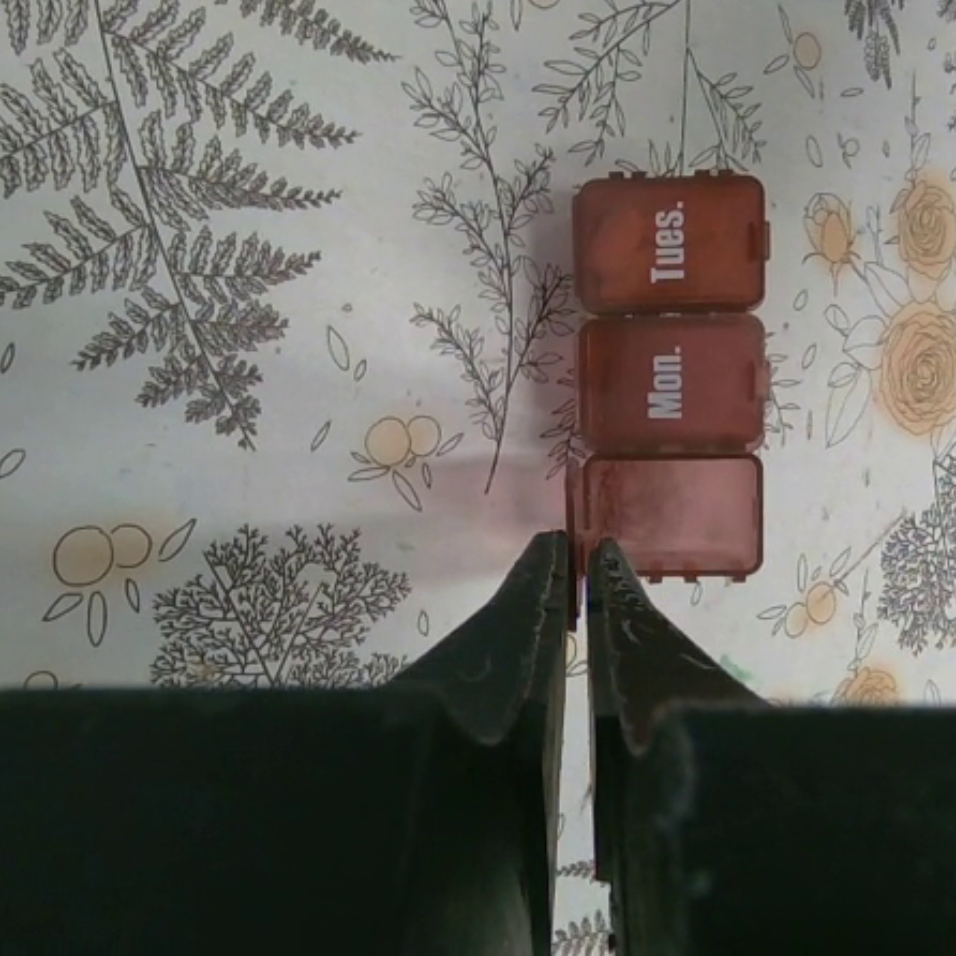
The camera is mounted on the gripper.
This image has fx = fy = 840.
(1) How far away is the red pill box at (661, 243) from the hand's fingertips in centimeters? Roughly is fine.
Solution: 7 centimeters
